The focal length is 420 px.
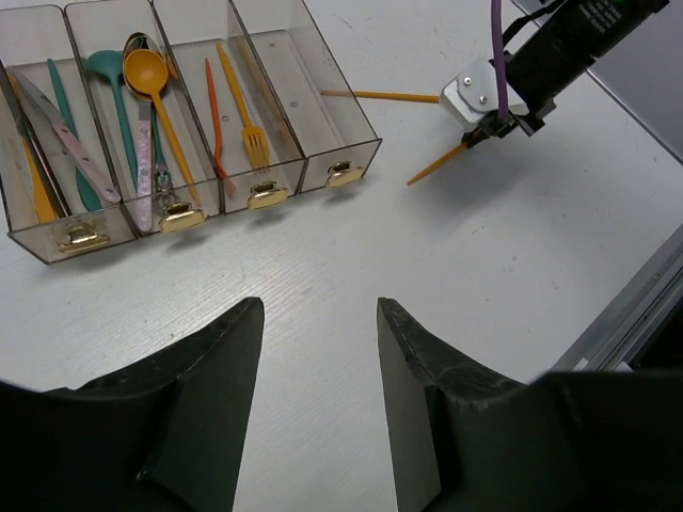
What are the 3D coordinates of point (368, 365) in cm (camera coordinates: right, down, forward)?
(3.2, 9.7, 38.5)

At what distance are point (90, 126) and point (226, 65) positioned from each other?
160 millimetres

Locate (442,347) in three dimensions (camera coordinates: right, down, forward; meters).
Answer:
(0.025, 0.020, 0.095)

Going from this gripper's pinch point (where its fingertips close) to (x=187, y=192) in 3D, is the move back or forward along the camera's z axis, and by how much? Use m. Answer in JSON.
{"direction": "forward", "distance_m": 0.196}

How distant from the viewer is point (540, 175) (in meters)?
0.51

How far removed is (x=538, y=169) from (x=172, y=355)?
1.748 ft

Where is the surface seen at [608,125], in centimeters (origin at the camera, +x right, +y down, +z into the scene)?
(38.2, -18.7, 57.5)

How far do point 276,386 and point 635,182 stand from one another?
0.53m

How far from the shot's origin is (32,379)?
0.33 m

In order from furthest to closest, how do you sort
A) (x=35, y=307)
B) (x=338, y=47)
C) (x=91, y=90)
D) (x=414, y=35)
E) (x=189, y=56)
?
1. (x=414, y=35)
2. (x=338, y=47)
3. (x=189, y=56)
4. (x=91, y=90)
5. (x=35, y=307)

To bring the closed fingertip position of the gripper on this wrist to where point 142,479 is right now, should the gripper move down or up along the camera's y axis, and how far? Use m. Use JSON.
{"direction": "down", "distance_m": 0.017}

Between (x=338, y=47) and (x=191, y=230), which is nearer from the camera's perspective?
(x=191, y=230)

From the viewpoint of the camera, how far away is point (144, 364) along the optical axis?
0.09 meters

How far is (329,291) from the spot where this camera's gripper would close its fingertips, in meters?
0.25

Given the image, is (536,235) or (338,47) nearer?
(536,235)

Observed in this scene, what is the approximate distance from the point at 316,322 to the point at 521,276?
233mm

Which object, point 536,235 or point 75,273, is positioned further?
point 536,235

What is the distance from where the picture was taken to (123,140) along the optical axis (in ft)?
1.35

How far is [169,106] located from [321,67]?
170mm

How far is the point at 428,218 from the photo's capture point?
0.46 meters

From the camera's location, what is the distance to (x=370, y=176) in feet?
1.52

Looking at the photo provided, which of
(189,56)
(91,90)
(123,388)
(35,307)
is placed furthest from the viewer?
(189,56)

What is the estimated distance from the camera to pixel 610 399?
32 millimetres

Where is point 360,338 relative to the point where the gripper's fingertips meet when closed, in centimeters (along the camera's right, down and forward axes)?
(3.0, 5.7, 24.3)

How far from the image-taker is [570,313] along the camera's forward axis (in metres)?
0.45

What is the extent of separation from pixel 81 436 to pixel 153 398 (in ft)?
0.04

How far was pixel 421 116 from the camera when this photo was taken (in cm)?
50.9
